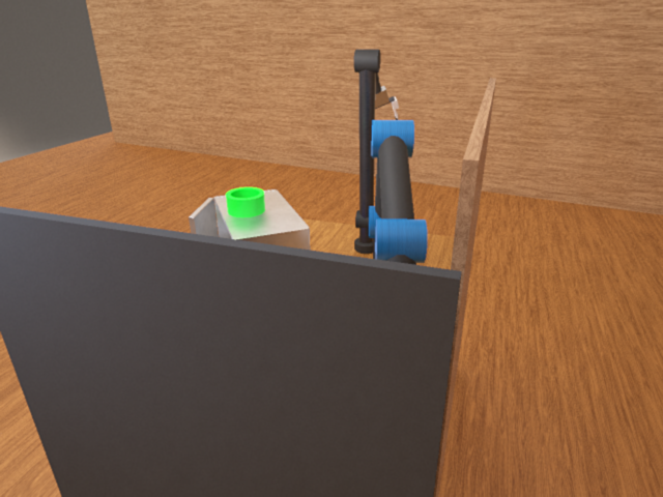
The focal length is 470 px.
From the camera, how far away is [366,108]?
1.420m

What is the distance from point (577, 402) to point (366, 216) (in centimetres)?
112.9

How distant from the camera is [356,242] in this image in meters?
1.665

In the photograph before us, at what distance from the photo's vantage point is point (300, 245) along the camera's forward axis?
1.147 meters

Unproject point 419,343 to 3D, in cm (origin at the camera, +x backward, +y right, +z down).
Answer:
(-56.5, 10.4, 11.3)

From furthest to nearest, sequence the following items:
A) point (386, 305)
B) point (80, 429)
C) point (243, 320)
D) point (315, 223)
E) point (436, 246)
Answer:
point (315, 223), point (436, 246), point (80, 429), point (243, 320), point (386, 305)

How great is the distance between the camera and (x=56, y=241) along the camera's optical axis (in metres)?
0.696

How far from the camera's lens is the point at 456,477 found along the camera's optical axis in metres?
1.550

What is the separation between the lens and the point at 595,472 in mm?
1564

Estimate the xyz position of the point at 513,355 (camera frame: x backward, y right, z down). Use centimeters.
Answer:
(-211.6, 81.2, 47.9)

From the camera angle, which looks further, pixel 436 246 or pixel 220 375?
pixel 436 246

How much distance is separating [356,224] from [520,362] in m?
1.040

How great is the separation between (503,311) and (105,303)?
213.3 cm

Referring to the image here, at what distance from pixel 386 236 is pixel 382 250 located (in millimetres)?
30

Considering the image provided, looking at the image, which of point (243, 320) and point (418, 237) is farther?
point (418, 237)

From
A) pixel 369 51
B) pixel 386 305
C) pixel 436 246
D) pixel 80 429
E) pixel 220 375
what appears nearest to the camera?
pixel 386 305

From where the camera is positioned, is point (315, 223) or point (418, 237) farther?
point (315, 223)

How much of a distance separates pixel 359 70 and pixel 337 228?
26.24 inches

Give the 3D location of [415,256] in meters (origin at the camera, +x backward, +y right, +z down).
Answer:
(-1.013, 0.180, 0.017)

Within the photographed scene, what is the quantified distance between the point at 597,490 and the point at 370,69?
148.3 centimetres

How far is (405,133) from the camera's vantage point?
1205 millimetres

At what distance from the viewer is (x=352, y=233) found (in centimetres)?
182.6

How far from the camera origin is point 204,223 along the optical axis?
1.282 meters
